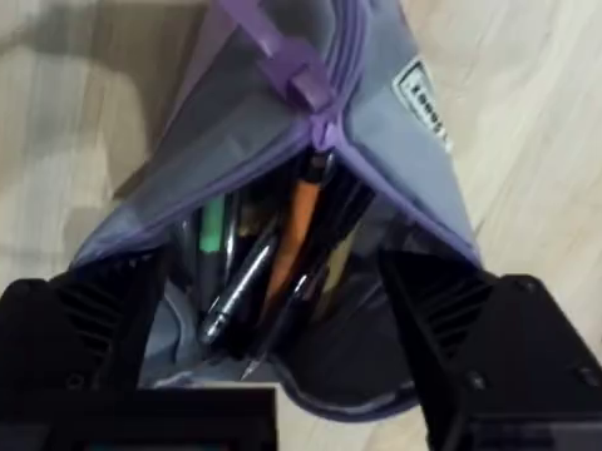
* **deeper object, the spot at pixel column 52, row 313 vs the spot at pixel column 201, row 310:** The spot at pixel column 201, row 310
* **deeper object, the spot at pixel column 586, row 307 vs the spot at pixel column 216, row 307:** The spot at pixel column 586, row 307
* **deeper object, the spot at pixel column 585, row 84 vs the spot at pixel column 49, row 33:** The spot at pixel column 585, row 84
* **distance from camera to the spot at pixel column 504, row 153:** 26.3 cm
